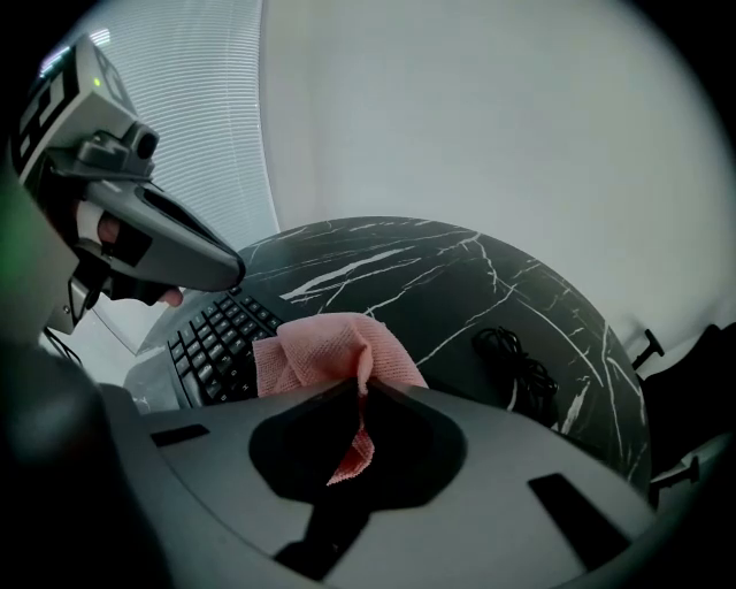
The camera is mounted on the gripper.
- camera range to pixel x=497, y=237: 23.0 in
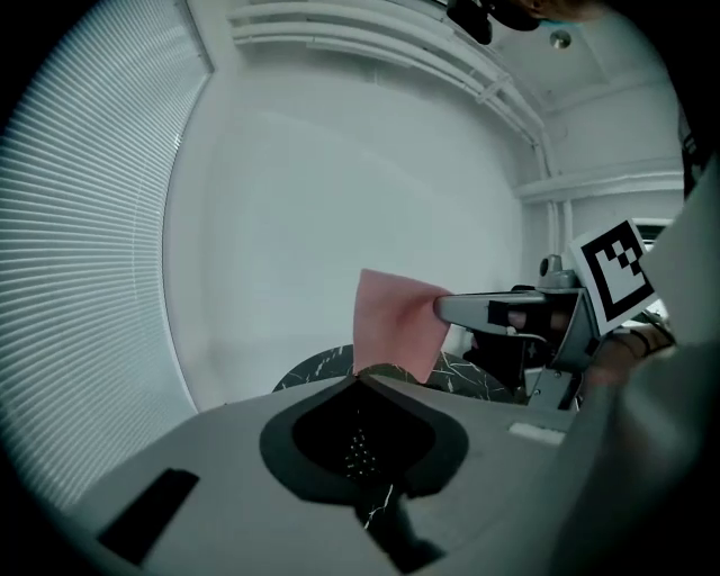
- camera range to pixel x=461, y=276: 49.4 in
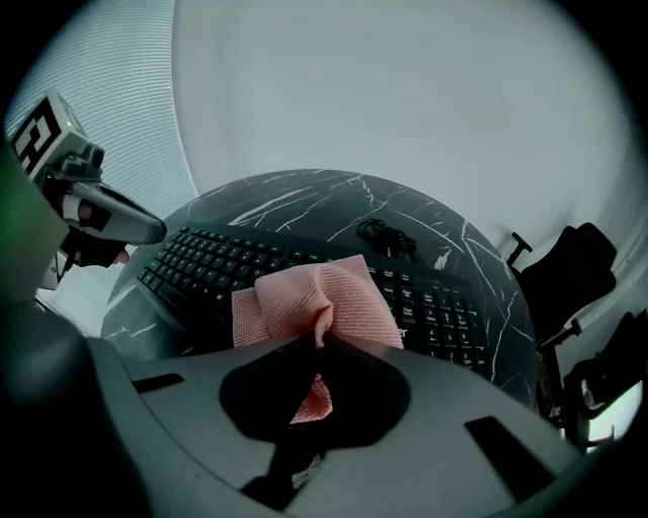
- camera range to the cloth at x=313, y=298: 4.6 in
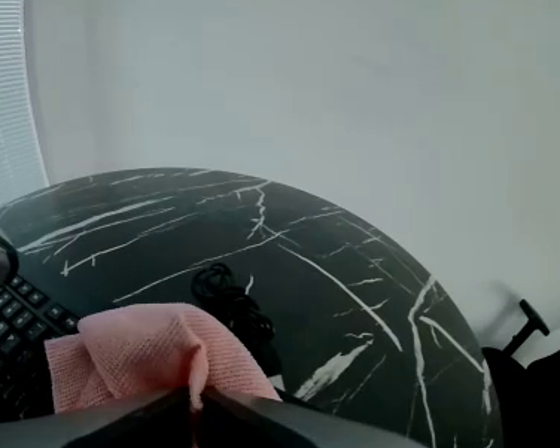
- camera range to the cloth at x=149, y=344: 3.6 in
